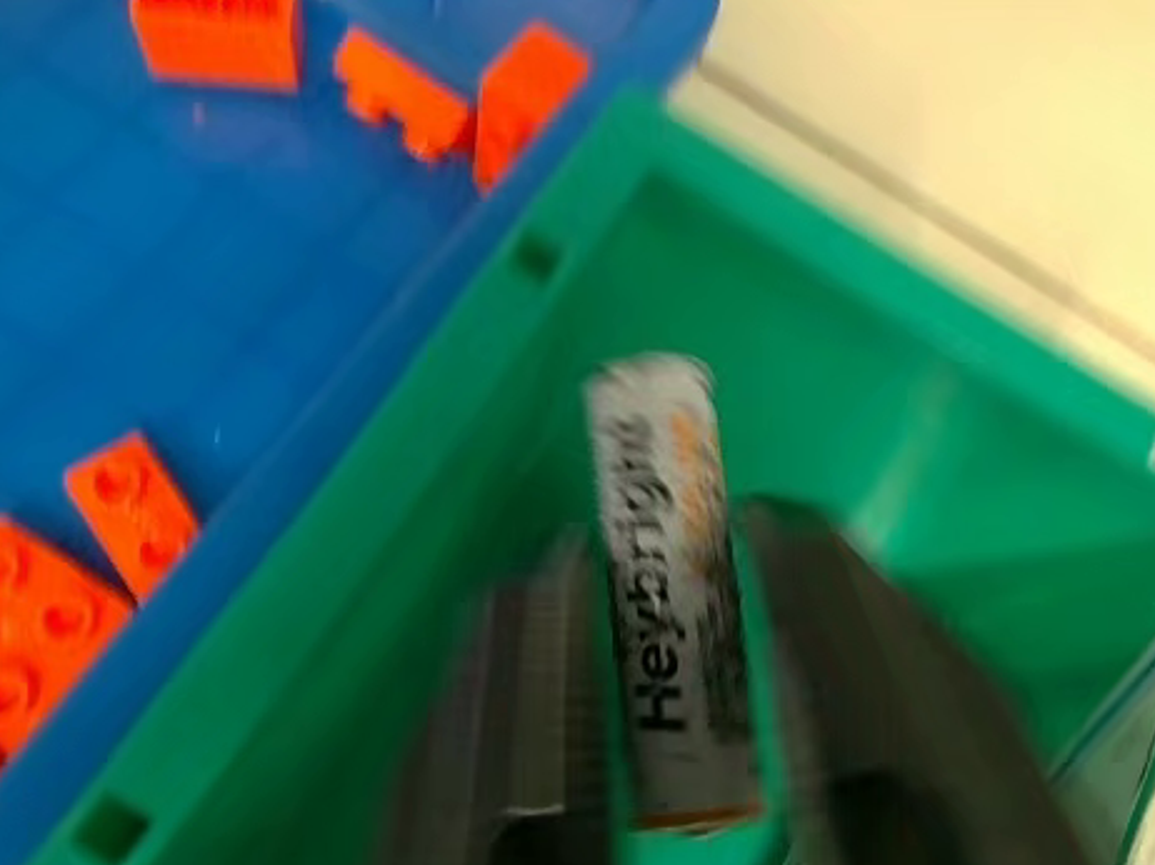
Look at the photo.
How long is the battery in reality?
5.2 cm

Can you estimate how wide the battery actually is?
1.3 cm

camera to the battery distance pls
10.2 cm

